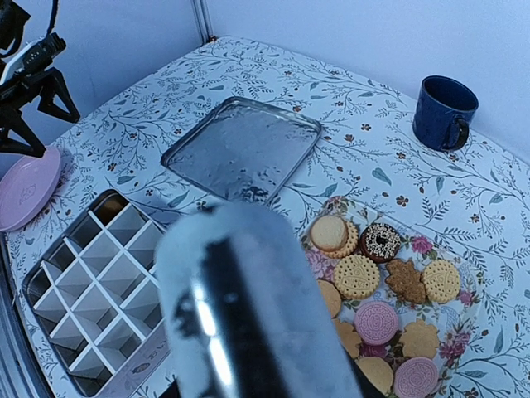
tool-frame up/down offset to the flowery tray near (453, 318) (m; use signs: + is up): -0.12
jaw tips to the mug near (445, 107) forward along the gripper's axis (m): 0.26
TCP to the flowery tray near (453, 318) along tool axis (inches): 4
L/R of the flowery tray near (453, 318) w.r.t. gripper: right
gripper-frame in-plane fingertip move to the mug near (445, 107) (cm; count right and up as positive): [23, 6]
